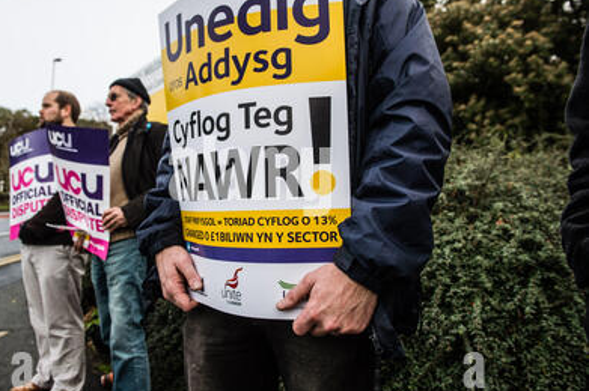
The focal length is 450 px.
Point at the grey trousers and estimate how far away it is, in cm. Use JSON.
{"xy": [271, 361], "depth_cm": 98.3}
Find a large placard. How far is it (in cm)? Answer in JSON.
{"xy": [259, 130], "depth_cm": 82.6}
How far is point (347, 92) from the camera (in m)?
0.82
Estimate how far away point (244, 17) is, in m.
0.85
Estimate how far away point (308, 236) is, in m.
0.80
